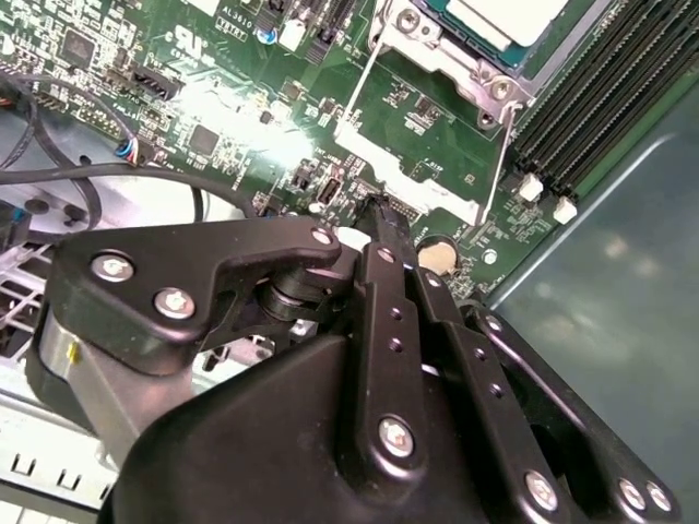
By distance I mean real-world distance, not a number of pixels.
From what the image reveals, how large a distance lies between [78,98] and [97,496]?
17.7 cm

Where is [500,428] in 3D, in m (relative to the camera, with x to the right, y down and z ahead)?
(0.027, 0.030, 0.077)

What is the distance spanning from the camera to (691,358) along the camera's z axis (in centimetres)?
20.4

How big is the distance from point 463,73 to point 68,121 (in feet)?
0.595

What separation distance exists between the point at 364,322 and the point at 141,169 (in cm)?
14.8

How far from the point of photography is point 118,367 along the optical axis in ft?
0.228

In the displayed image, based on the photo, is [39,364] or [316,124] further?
[316,124]

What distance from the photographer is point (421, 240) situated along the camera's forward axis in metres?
0.218

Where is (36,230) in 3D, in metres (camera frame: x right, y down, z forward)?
(-0.156, -0.014, 0.215)

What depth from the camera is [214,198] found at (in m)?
0.222

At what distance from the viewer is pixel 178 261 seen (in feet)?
0.269

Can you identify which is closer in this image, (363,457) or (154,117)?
(363,457)

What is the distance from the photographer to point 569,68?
0.573 ft

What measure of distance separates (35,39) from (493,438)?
0.716 ft

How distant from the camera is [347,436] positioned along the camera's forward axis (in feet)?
0.215

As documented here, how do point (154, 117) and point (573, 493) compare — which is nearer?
point (573, 493)

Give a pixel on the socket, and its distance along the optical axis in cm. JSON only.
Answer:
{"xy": [459, 60], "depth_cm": 17.0}

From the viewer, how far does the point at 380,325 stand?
0.089m
